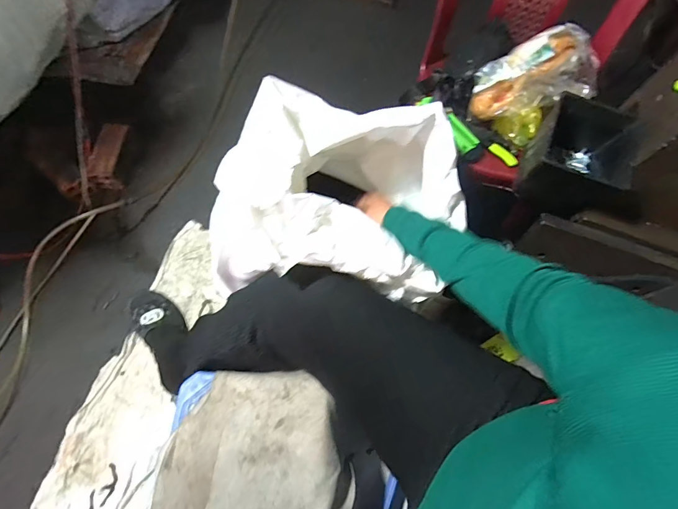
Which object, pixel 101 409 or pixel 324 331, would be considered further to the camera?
pixel 101 409

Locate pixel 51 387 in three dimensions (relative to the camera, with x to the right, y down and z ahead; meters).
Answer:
(-0.648, 0.298, 0.829)

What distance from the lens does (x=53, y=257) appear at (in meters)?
0.874

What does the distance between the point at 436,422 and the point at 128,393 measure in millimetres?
668

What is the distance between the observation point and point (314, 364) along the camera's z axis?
0.511 metres

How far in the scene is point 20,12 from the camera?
2.438 ft

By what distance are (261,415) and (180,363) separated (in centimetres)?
22.3

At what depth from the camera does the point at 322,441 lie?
0.549 m

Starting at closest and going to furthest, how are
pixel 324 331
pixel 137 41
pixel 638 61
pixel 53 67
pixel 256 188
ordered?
pixel 256 188, pixel 324 331, pixel 638 61, pixel 53 67, pixel 137 41

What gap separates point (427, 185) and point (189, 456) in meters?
0.545

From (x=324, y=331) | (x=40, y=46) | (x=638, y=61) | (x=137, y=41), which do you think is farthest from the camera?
(x=137, y=41)

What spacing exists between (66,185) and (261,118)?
33.03 inches

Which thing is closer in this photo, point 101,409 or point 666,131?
point 666,131

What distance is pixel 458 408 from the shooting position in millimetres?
459

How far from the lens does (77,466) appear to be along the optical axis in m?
0.729

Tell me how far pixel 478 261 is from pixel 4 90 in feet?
3.250

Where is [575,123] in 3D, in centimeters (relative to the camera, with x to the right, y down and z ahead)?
(39.3, -21.8, 61.2)

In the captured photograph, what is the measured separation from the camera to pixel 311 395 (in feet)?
1.850

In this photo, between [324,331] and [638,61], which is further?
[638,61]

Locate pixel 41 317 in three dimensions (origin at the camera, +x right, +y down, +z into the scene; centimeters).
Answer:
(-68.7, 14.6, 85.2)

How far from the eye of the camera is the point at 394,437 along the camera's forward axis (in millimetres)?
480

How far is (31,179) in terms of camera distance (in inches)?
38.31

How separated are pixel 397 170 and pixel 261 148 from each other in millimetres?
252
